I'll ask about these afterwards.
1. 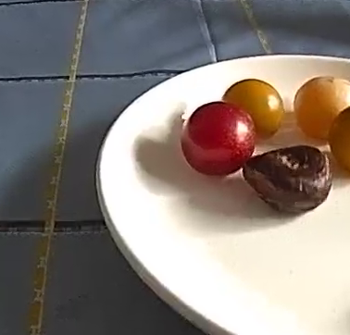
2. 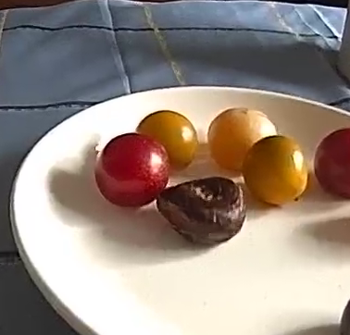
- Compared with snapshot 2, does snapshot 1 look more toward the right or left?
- left
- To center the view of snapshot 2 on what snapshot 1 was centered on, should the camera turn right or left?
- left
